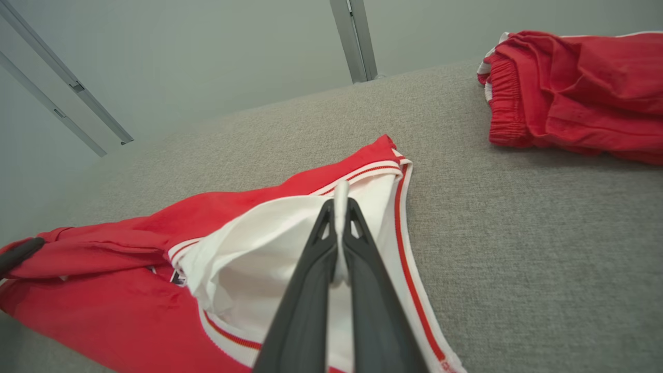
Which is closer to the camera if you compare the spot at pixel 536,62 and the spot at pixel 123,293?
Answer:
spot at pixel 536,62
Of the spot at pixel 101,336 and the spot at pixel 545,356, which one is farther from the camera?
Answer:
spot at pixel 101,336
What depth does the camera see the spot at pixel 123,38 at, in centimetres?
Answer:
71.2
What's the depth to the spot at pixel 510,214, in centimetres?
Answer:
14.9
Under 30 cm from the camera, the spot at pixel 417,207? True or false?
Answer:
true
